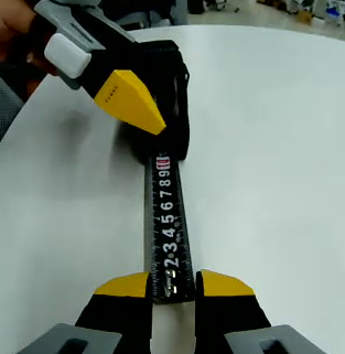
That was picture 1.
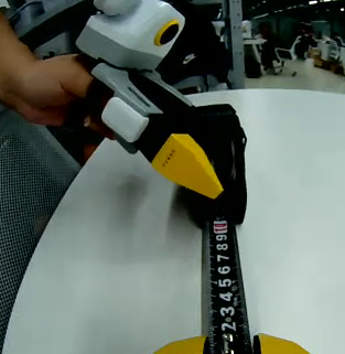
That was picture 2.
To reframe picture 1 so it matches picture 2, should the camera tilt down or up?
up
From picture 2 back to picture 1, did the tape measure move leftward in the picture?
yes
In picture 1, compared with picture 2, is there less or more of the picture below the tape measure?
more
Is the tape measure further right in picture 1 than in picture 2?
no
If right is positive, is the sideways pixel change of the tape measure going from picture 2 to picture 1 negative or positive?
negative
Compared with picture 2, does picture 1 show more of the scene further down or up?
down
